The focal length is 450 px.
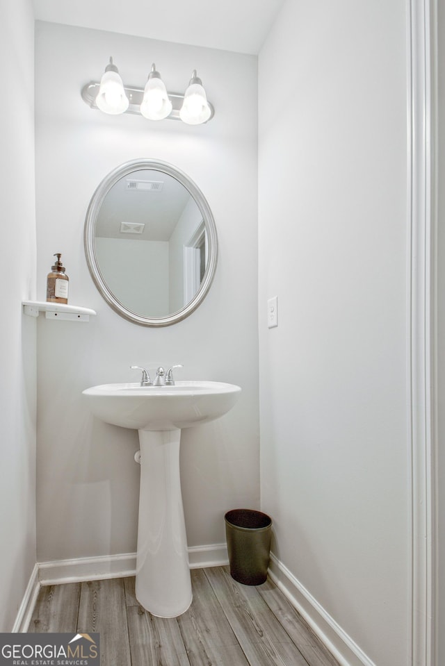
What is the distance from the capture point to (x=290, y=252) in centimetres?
174

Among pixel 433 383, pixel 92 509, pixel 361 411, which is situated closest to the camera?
pixel 433 383

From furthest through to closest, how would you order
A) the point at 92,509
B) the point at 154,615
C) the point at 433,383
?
the point at 92,509
the point at 154,615
the point at 433,383

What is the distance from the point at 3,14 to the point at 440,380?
1517mm

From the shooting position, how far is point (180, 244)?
6.57 ft

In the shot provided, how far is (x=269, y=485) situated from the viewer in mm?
1944

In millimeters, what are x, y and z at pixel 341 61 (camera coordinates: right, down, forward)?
(365, -831, 1363)

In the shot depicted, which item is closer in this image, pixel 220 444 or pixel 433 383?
pixel 433 383

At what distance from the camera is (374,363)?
1182mm

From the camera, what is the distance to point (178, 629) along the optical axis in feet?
4.82

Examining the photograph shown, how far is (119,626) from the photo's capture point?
1477 mm

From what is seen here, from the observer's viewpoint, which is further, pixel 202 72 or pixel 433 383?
pixel 202 72

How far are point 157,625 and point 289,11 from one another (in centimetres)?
232

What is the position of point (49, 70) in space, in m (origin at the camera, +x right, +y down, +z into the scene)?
(-0.72, -1.09, 1.86)

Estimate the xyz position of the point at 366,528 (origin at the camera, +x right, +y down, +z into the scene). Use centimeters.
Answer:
(39, 53, 121)

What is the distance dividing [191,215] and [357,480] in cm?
132

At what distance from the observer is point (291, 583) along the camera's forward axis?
1.65 meters

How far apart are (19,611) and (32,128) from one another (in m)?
1.74

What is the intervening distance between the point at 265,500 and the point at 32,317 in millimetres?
1259

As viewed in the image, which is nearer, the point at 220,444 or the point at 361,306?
the point at 361,306

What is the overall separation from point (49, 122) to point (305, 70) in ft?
3.45

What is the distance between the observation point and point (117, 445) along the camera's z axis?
189cm

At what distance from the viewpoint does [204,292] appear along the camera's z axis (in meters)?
2.00
